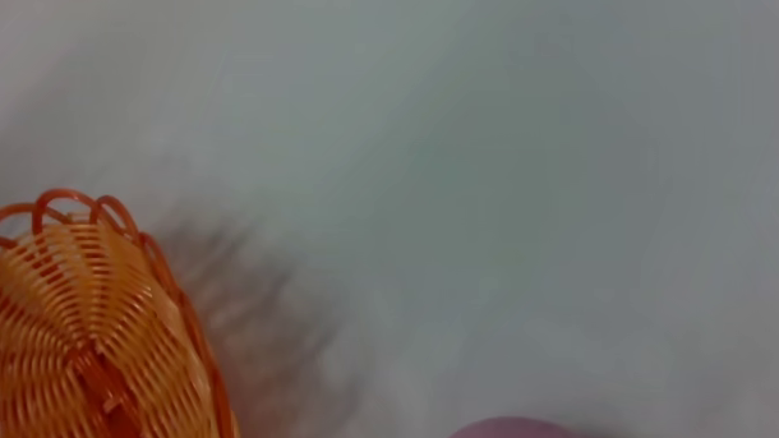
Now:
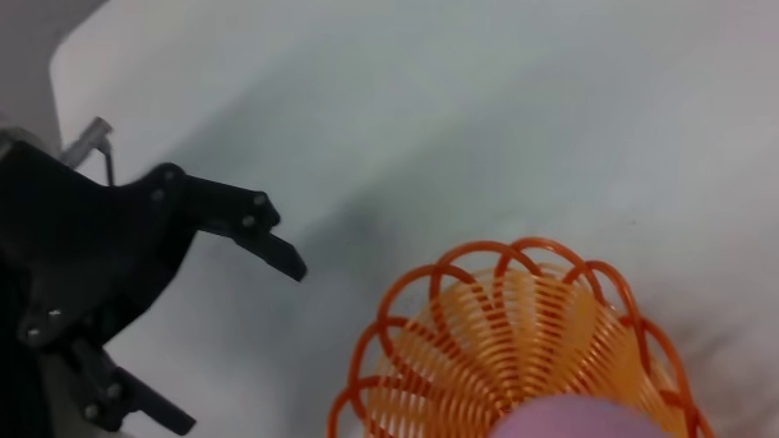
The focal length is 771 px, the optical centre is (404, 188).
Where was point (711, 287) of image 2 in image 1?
[232, 198]
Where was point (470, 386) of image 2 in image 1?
[39, 341]
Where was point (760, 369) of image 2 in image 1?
[270, 252]
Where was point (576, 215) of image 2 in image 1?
[125, 165]
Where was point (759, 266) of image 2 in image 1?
[264, 171]
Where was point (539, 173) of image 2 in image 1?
[91, 135]
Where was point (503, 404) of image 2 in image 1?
[70, 346]
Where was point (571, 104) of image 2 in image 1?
[112, 66]
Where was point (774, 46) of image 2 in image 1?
out of view
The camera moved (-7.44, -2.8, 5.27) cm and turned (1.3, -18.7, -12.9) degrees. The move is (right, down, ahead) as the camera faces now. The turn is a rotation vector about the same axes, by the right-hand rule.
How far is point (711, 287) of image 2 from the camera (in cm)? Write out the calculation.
Match in image 1: (232, 198)
Lens distortion: small
Corrected for the turn = (232, 198) rotated by (-1.3, 18.7, 12.9) degrees = (485, 205)
Disparity in x = 485 - 711 = -226 px
Pixels from centre = 485 - 404 = 81 px
Depth = (focal length * move right - pixels from centre * move ahead) / disparity = (771 * (-7.44) - 81 * 5.27) / (-226) = (-5736.24 - 426.87) / (-226) = -6163.11 / (-226) = 27.3 cm
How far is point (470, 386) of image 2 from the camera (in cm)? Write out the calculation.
Match in image 1: (39, 341)
Lens distortion: small
Corrected for the turn = (39, 341) rotated by (-1.3, 18.7, 12.9) degrees = (288, 293)
Disparity in x = 288 - 470 = -182 px
Pixels from centre = 288 - 404 = -116 px
Depth = (focal length * move right - pixels from centre * move ahead) / disparity = (771 * (-7.44) - (-116) * 5.27) / (-182) = (-5736.24 - (-611.32)) / (-182) = -5124.92 / (-182) = 28.2 cm
